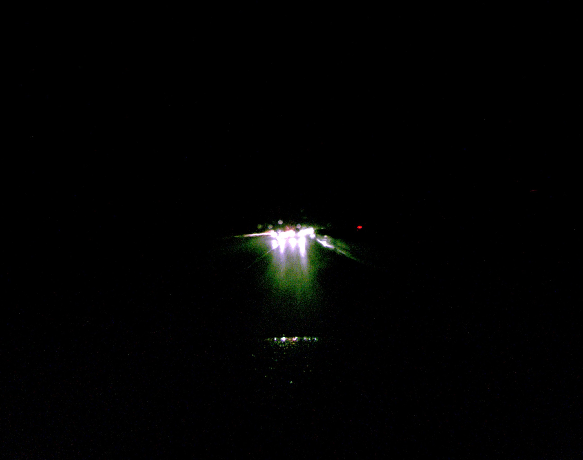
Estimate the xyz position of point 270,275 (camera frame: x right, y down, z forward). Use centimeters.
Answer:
(-83, 162, 777)

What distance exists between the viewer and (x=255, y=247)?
20.3 metres

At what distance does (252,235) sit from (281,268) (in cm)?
4627

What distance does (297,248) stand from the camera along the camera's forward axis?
17.6 m

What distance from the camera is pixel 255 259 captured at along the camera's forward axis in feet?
38.9

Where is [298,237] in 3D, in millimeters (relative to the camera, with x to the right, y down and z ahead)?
(1291, 1023, 43564)

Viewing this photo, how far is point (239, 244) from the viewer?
82.2 feet

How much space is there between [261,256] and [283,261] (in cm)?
286

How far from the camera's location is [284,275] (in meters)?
7.51

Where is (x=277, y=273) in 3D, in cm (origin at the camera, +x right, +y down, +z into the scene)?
(-58, 161, 804)

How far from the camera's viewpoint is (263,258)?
12.2m

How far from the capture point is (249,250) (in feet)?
57.1

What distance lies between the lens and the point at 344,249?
515 inches

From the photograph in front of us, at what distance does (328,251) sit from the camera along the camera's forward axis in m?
15.0
